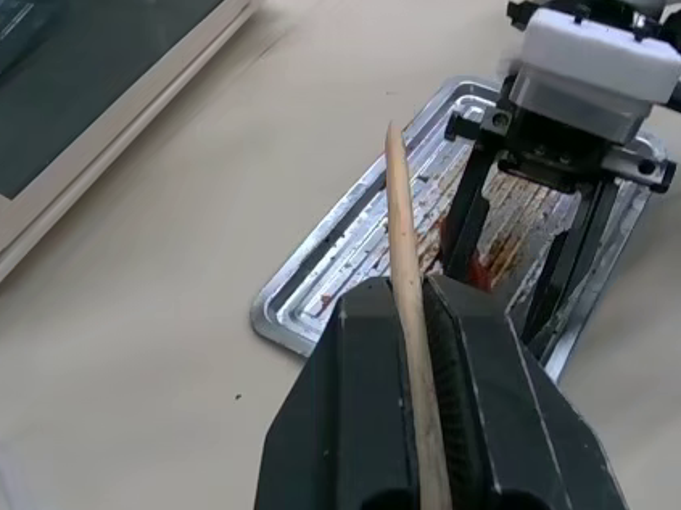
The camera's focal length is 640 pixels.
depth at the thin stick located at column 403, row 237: 11 centimeters
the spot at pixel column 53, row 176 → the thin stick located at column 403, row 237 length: 25 centimeters
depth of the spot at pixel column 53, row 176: 30 centimeters
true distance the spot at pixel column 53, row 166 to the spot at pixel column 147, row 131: 11 centimeters
